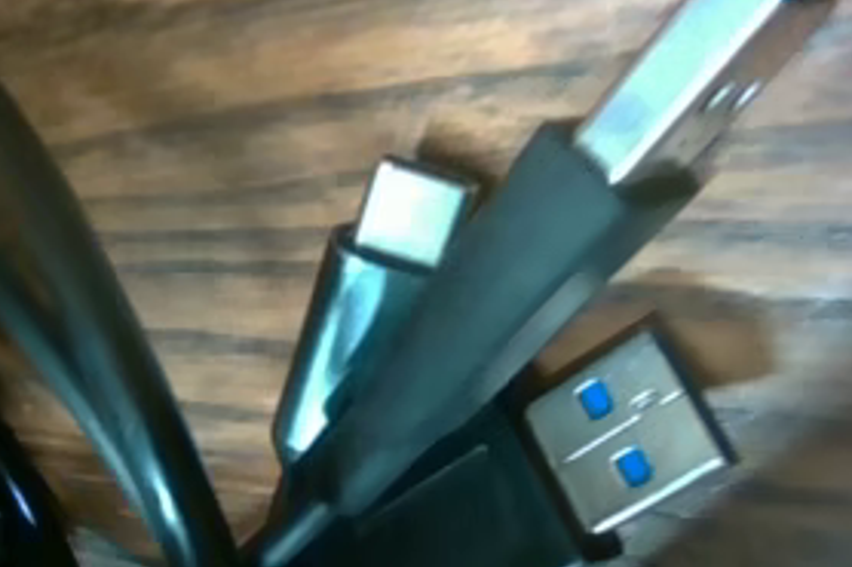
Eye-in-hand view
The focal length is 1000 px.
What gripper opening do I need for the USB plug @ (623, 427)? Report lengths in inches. 0.5 inches
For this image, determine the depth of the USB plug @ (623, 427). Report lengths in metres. 0.082 metres
